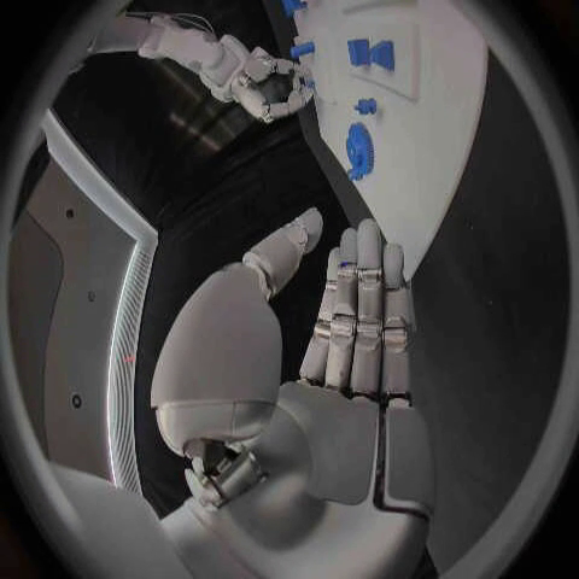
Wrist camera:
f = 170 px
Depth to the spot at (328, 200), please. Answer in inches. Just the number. 36.7
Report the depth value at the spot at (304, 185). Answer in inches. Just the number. 41.0
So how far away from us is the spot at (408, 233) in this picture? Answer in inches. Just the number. 6.2
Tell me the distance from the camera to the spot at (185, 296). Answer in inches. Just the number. 41.3
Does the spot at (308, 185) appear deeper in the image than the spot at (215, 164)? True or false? False
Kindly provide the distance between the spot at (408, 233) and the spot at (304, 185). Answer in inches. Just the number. 40.6
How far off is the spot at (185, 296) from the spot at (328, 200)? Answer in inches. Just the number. 43.8
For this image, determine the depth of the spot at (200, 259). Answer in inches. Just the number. 43.5
